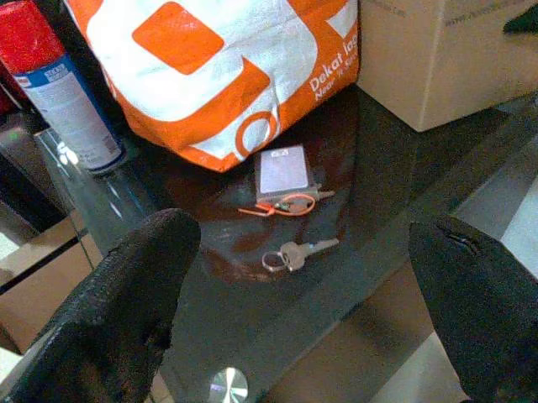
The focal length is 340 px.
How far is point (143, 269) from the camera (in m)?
0.07
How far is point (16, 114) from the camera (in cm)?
86.9
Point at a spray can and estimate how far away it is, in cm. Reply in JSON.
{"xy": [34, 56], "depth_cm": 35.8}
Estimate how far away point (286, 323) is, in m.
0.29
